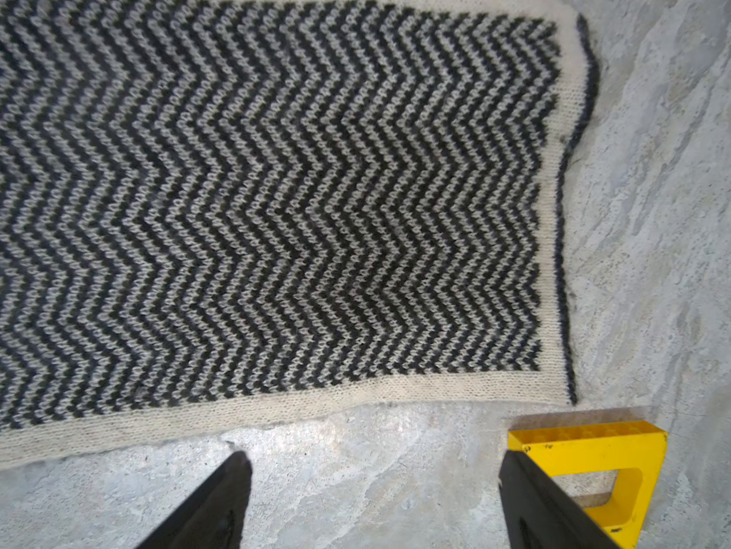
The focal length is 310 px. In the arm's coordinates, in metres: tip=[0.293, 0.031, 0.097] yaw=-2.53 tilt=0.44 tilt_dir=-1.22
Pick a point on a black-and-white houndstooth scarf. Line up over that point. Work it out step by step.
Black-and-white houndstooth scarf: at (253, 218)
Where the gripper would land: (361, 369)
Offset right in the image ≈ -0.058 m
Offset up in the image ≈ 0.078 m
Image right, in the arm's axes = (cos(yaw), sin(yaw)) = (cos(-2.53), sin(-2.53)) = (-0.819, -0.574)
Image up, in the arm's axes = (-sin(yaw), cos(yaw)) = (0.574, -0.819)
Move = offset right × image right + offset up × image up = -0.058 × (-0.819, -0.574) + 0.078 × (0.574, -0.819) = (0.092, -0.031) m
New position = tip + move = (0.293, 0.031) + (0.092, -0.031) = (0.385, 0.000) m
Length of the move = √(0.092² + (-0.031)²) = 0.097 m
Lined up to begin with (within 0.02 m)? 0.097 ≥ 0.02, so no
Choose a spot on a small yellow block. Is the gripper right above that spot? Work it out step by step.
Small yellow block: at (618, 446)
Where the gripper would land: (361, 369)
Offset right in the image ≈ 0.157 m
Offset up in the image ≈ -0.046 m
Image right, in the arm's axes = (cos(yaw), sin(yaw)) = (cos(-2.53), sin(-2.53)) = (-0.819, -0.574)
Image up, in the arm's axes = (-sin(yaw), cos(yaw)) = (0.574, -0.819)
Move = offset right × image right + offset up × image up = 0.157 × (-0.819, -0.574) + (-0.046) × (0.574, -0.819) = (-0.155, -0.052) m
New position = tip + move = (0.293, 0.031) + (-0.155, -0.052) = (0.138, -0.021) m
Length of the move = √((-0.155)² + (-0.052)²) = 0.163 m
Lined up (within 0.02 m)? 0.163 ≥ 0.02, so no
